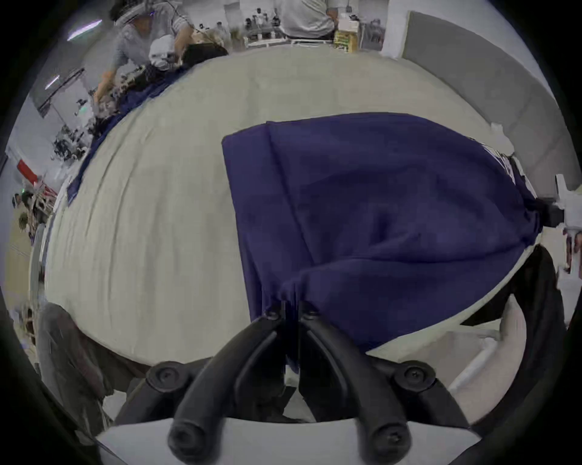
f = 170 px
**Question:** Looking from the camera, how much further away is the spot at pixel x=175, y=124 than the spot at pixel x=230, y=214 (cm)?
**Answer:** 7.4 centimetres

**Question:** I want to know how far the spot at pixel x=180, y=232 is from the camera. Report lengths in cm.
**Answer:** 16.0 centimetres

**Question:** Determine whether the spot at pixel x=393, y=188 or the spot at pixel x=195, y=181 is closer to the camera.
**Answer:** the spot at pixel x=393, y=188

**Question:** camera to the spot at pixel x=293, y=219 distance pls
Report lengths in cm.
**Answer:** 13.4 centimetres

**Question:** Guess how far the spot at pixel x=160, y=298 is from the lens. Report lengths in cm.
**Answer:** 14.3 centimetres

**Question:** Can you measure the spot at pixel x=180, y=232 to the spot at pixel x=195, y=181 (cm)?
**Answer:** 6.4 centimetres

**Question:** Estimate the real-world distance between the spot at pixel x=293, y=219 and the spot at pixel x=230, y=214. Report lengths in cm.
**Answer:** 6.9 centimetres

